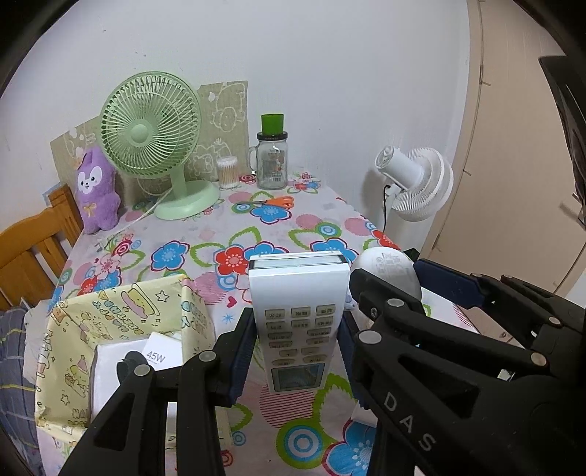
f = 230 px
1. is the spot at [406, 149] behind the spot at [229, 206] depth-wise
yes
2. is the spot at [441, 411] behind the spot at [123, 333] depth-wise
no
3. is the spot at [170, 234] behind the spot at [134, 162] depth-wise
yes
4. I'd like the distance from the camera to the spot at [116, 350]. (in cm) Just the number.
20.3
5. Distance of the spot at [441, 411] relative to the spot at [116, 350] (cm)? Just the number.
32.5
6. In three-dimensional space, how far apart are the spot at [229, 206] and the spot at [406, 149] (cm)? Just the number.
77.0
